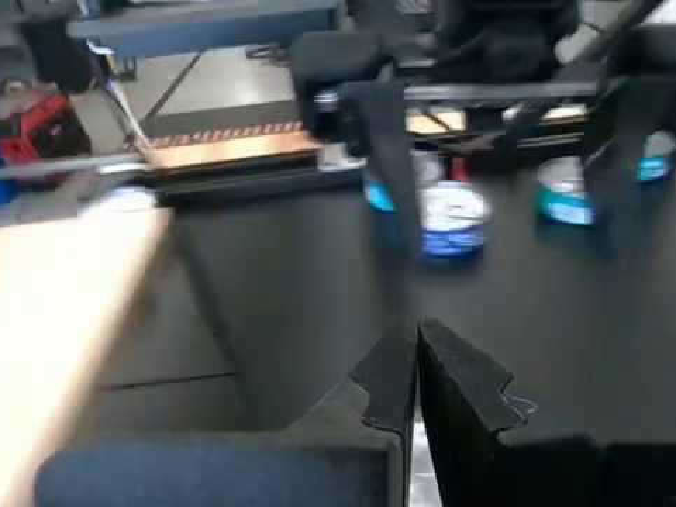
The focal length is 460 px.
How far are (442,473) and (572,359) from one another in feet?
0.937

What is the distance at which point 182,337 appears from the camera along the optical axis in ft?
1.302

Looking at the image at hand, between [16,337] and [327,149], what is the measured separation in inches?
17.17

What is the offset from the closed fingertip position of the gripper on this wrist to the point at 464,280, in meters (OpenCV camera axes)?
(0.094, 0.004, 0.292)

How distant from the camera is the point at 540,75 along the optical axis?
200mm

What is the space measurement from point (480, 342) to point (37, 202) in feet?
8.437

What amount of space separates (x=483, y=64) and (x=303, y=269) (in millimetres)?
285

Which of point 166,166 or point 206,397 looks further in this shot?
point 166,166

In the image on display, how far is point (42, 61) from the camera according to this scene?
323.9cm

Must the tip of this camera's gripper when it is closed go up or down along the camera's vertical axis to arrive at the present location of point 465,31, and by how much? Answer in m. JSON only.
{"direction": "up", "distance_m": 0.117}

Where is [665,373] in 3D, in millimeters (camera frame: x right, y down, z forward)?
(227, 84, 296)

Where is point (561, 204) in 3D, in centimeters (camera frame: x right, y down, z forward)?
(22.4, -4.9, 44.0)

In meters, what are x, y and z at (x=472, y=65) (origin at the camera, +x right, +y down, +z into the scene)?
(0.059, -0.083, 0.196)

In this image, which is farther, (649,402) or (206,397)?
(206,397)

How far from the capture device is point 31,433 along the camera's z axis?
163 millimetres

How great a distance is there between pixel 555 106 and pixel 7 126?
2736mm

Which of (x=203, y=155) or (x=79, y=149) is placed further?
(x=79, y=149)

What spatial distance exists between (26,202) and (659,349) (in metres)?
2.723

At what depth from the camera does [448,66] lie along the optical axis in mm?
197

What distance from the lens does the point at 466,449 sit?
0.065 m

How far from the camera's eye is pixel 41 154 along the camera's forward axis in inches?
93.69

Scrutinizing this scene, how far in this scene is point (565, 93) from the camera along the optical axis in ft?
0.659

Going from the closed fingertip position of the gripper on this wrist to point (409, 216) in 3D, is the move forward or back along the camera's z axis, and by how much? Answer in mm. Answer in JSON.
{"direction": "forward", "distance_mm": 85}

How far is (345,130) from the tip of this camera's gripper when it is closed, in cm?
12.9

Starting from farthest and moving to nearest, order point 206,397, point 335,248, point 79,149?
point 79,149, point 335,248, point 206,397

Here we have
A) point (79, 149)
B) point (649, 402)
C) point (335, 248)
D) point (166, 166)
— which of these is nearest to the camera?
point (649, 402)

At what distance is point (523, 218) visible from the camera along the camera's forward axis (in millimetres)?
459
